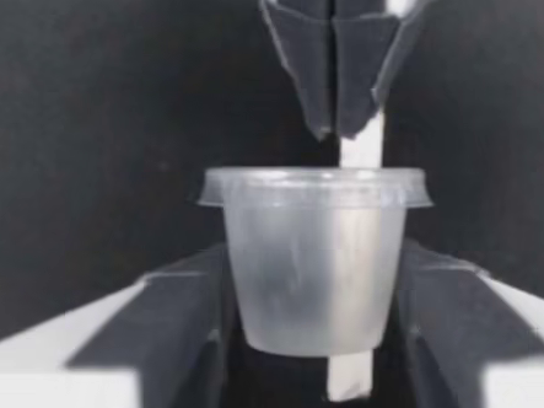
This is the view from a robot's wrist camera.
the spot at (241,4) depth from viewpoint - 19.0 cm
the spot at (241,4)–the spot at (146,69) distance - 2.8 cm
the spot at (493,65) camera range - 18.4 cm
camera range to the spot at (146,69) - 18.6 cm
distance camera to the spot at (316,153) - 17.8 cm
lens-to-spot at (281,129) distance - 18.0 cm
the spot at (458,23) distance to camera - 18.7 cm
